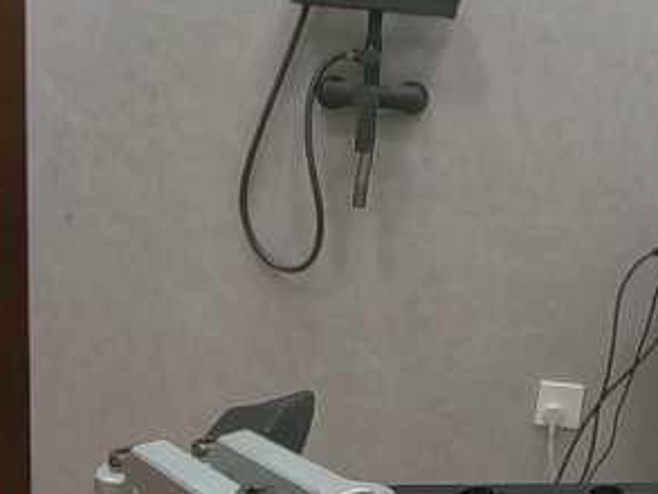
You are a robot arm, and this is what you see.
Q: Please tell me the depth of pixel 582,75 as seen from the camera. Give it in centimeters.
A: Around 125.6cm.
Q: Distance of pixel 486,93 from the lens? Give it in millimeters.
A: Around 1282mm.
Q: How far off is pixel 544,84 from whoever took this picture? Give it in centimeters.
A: Around 126.7cm.
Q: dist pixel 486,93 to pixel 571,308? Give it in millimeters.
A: Around 405mm.
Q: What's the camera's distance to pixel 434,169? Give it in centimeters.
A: Around 132.0cm.
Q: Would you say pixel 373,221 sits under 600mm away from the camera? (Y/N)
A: N.
